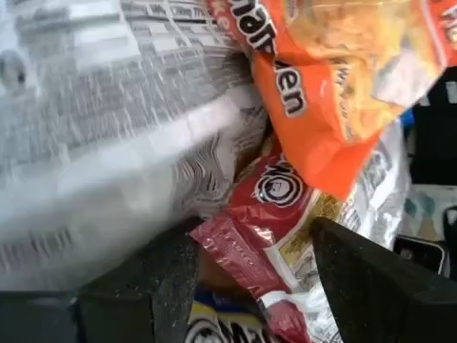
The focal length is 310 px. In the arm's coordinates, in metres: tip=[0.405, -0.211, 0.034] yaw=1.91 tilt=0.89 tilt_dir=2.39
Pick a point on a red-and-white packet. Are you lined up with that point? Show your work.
Red-and-white packet: at (248, 224)
Spot straight below the gripper: (255, 228)
Gap right in the image ≈ -0.016 m
Gap up in the image ≈ 0.003 m
Image right, in the arm's axes = (cos(yaw), sin(yaw)) = (cos(1.91), sin(1.91)) = (-0.333, 0.943)
Image up, in the arm's axes = (-sin(yaw), cos(yaw)) = (-0.943, -0.333)
Move = gap right × image right + gap up × image up = -0.016 × (-0.333, 0.943) + 0.003 × (-0.943, -0.333) = (0.002, -0.016) m
New position = tip + move = (0.405, -0.211) + (0.002, -0.016) = (0.407, -0.227) m
Distance to move = √(0.002² + (-0.016)²) = 0.016 m
Lined up (within 0.02 m)? 0.016 < 0.02, so yes
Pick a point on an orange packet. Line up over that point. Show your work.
Orange packet: at (349, 66)
Spot straight below the gripper: (255, 228)
Gap right in the image ≈ 0.007 m
Gap up in the image ≈ 0.052 m
Image right, in the arm's axes = (cos(yaw), sin(yaw)) = (cos(1.91), sin(1.91)) = (-0.333, 0.943)
Image up, in the arm's axes = (-sin(yaw), cos(yaw)) = (-0.943, -0.333)
Move = gap right × image right + gap up × image up = 0.007 × (-0.333, 0.943) + 0.052 × (-0.943, -0.333) = (-0.051, -0.011) m
New position = tip + move = (0.405, -0.211) + (-0.051, -0.011) = (0.354, -0.222) m
Distance to move = √((-0.051)² + (-0.011)²) = 0.052 m
Lined up to begin with (within 0.02 m)? 0.052 ≥ 0.02, so no
